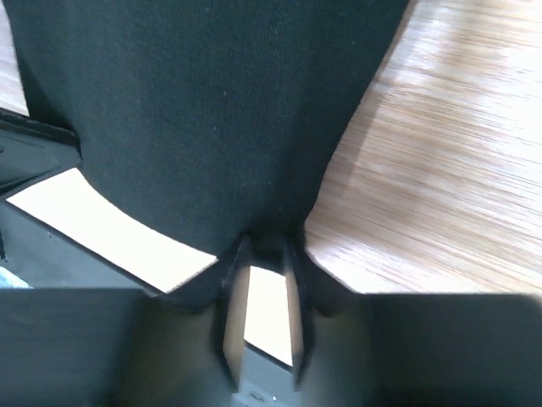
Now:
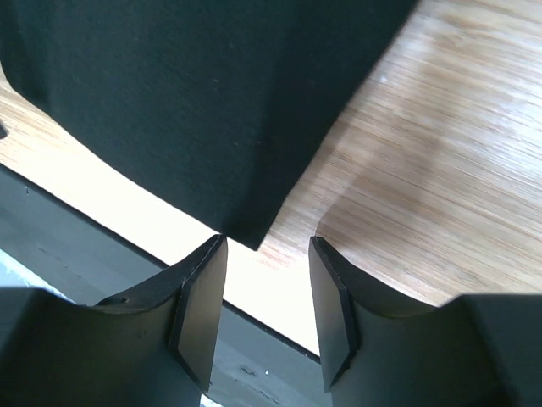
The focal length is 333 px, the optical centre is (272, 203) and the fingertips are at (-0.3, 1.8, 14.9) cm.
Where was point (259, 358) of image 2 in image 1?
[266, 385]
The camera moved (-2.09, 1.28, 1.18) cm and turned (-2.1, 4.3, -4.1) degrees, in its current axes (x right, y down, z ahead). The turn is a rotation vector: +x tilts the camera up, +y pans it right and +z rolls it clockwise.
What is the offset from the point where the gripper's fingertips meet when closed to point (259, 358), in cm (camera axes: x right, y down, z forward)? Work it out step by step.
In image 1: (266, 385)
Lens distortion: small
Corrected for the turn = (266, 385) rotated by (2.1, -4.3, 4.1) degrees = (229, 369)
Disparity in x = 229 − 259 = -30 px
Pixels from centre = 229 − 272 = -43 px
Depth = (focal length × move right − pixels from centre × move ahead) ÷ disparity = (333 × (-2.09) − (-43) × 1.18) ÷ (-30) = (-695.97 − (-50.74)) ÷ (-30) = -645.23 ÷ (-30) = 21.5 cm
Right of the camera = (x − centre x) × depth ÷ focal length = (259 − 272) × 21.5 ÷ 333 = -0.8 cm
Down from the camera = (y − centre y) × depth ÷ focal length = (358 − 203) × 21.5 ÷ 333 = 10.0 cm
From the fingertips = (right, down, depth) − fingertips = (-0.8, 10.0, 21.5) − (-0.3, 1.8, 14.9) = (-0.5, 8.2, 6.6) cm
Between the fingers? no
